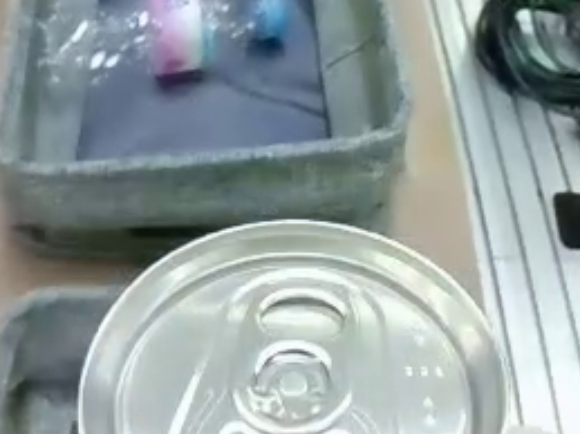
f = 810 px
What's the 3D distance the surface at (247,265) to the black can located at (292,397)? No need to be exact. 2 cm.
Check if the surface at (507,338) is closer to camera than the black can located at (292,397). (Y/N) N.
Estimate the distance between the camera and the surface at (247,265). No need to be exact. 12 cm.
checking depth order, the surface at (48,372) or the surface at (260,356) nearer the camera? The surface at (260,356).
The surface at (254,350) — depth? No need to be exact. 11 cm.
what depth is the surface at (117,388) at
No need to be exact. 11 cm.
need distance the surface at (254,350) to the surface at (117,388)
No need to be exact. 2 cm.
